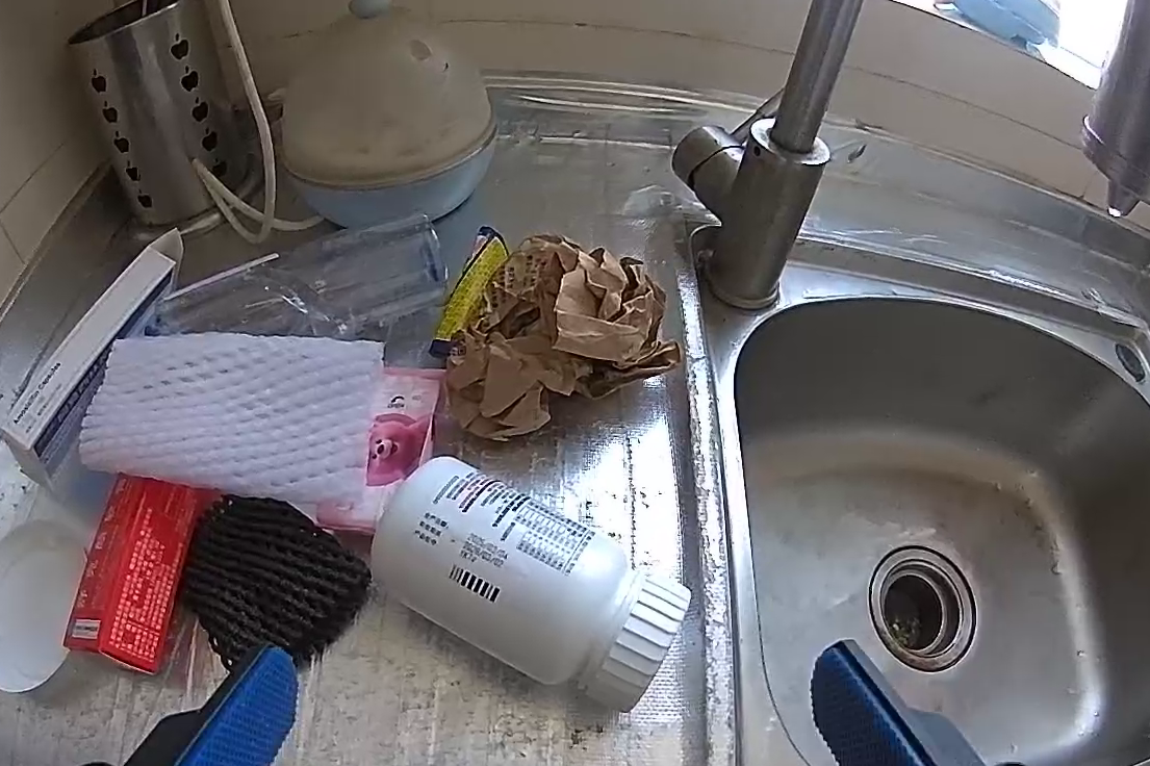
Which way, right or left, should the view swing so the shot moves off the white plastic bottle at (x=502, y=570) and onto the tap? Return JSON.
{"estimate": "right"}

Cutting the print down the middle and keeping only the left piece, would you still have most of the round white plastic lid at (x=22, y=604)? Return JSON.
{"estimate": "yes"}

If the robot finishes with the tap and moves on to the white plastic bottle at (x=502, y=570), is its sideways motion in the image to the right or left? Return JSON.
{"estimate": "left"}

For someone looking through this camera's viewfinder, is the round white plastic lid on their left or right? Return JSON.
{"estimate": "left"}

